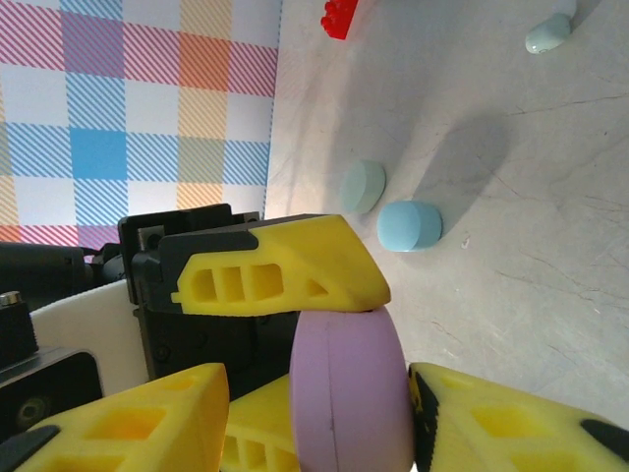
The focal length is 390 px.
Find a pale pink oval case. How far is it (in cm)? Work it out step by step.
Pixel: (350, 395)
Edge pixels: (290, 395), (407, 388)
Size in pixels = sqrt((407 - 290)^2 + (395 - 388)^2) = 117 px
True size: about 2.5 cm
Depth = focal length * true size / size in pixels = 390 * 2.5 / 117 = 8.3 cm
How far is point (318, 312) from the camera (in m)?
0.099
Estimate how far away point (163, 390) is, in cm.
7.5
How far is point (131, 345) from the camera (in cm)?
14.5
